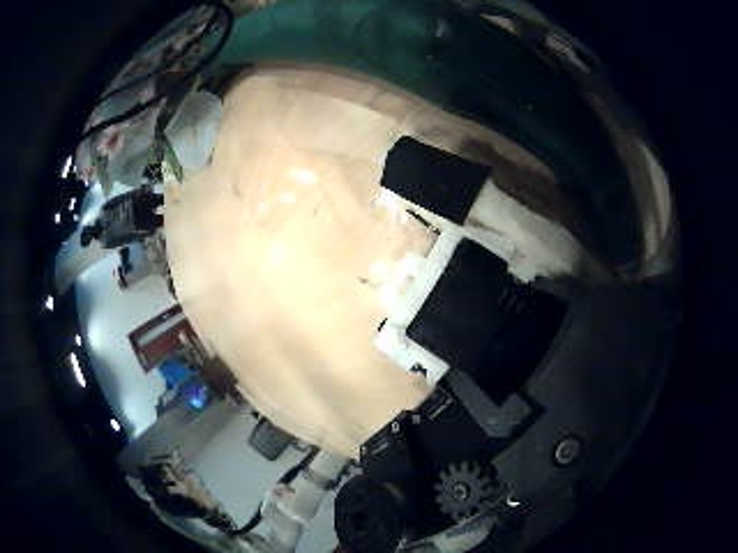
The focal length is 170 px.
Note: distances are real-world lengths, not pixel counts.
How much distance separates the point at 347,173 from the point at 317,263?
0.145 feet

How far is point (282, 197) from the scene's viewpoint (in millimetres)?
79

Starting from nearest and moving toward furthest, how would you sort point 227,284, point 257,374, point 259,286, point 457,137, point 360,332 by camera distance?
point 457,137, point 360,332, point 259,286, point 227,284, point 257,374

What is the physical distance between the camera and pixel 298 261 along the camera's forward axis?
9.0 cm

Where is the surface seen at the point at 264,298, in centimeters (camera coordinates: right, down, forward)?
(-7.5, 2.0, 12.1)

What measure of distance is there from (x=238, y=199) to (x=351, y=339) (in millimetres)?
116

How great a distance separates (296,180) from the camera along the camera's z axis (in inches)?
2.84

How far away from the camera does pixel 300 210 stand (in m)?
0.077

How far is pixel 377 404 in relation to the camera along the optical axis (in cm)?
11.4

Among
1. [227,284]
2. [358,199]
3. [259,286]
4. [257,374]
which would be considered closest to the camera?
[358,199]

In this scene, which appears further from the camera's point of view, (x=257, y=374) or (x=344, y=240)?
(x=257, y=374)

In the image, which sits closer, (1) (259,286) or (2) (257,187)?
(2) (257,187)

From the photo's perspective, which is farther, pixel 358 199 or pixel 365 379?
pixel 365 379

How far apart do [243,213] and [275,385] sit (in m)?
0.240

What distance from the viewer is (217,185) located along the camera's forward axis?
0.101m

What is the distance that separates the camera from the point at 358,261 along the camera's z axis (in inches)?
2.92

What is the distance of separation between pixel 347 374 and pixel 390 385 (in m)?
0.032

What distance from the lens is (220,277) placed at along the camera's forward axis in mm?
151

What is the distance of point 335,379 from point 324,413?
4.22 inches

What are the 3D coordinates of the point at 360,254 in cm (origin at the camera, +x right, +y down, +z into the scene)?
(-0.1, -0.7, 7.3)

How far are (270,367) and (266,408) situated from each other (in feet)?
1.361

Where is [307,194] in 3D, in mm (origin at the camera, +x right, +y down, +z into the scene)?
(-25, -35, 72)

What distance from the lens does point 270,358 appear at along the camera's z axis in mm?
166
